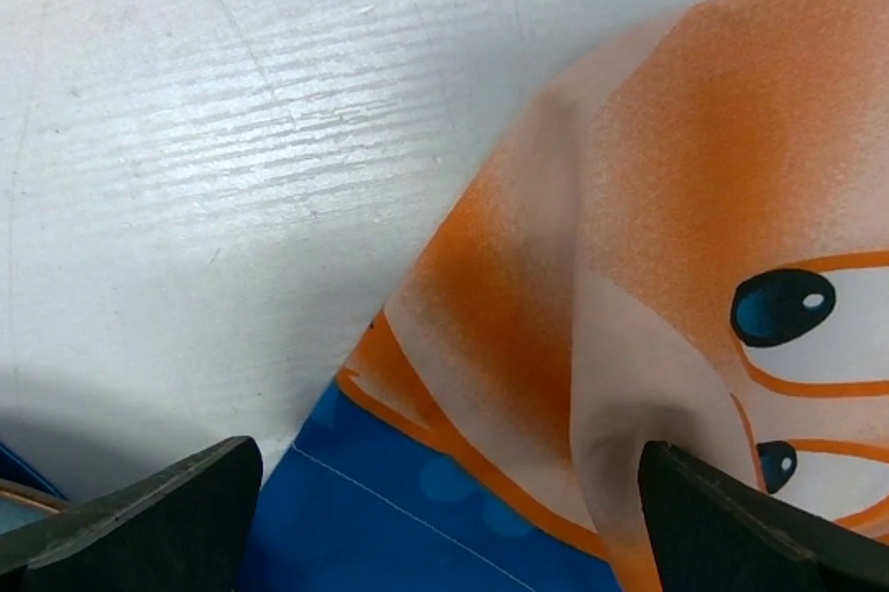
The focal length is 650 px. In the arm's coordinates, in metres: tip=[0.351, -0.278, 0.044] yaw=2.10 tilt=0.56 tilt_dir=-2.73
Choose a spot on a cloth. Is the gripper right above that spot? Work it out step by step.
Cloth: at (730, 245)
Where the gripper would land: (447, 423)
Error right in the picture ≈ 0.065 m
Error up in the picture ≈ 0.046 m
Picture right, in the arm's axes = (cos(yaw), sin(yaw)) = (cos(2.10), sin(2.10)) = (-0.505, 0.863)
Picture up, in the arm's axes = (-sin(yaw), cos(yaw)) = (-0.863, -0.505)
Move = error right * picture right + error up * picture up = 0.065 * (-0.505, 0.863) + 0.046 * (-0.863, -0.505) = (-0.073, 0.033) m
New position = tip + move = (0.351, -0.278) + (-0.073, 0.033) = (0.278, -0.245) m
Length of the move = sqrt((-0.073)^2 + 0.033^2) = 0.080 m
Lined up (within 0.02 m)? 0.080 >= 0.02, so no
